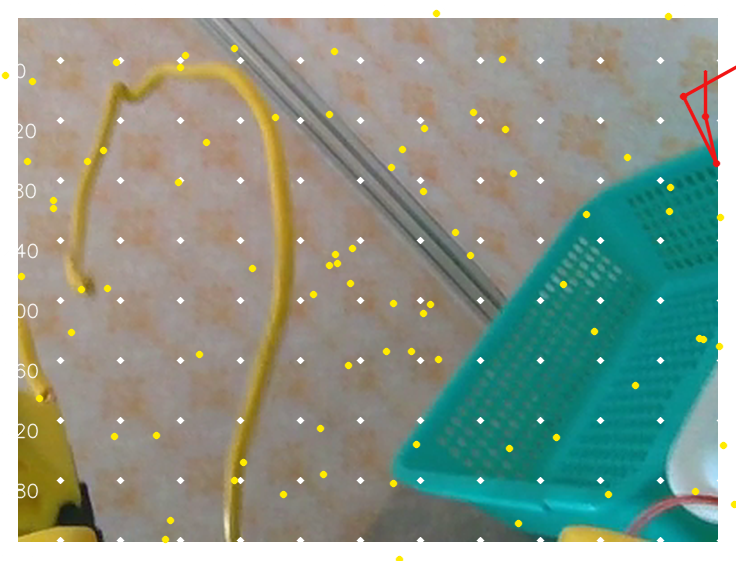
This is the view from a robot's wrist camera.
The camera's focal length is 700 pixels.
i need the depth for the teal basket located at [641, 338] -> 24.9 in
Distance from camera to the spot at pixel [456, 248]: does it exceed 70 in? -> no
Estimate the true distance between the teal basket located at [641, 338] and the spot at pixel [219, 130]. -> 20.6 in
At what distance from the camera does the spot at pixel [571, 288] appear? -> 25.5 in
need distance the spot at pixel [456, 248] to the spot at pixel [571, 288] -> 11.0 in
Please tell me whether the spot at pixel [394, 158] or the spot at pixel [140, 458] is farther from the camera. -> the spot at pixel [394, 158]
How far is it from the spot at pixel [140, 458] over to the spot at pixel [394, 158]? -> 18.0 in
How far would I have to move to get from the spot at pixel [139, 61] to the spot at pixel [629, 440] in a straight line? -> 26.0 in
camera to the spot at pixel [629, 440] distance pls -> 21.1 in
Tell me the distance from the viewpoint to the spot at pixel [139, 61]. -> 32.0 in
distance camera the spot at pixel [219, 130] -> 33.0 in
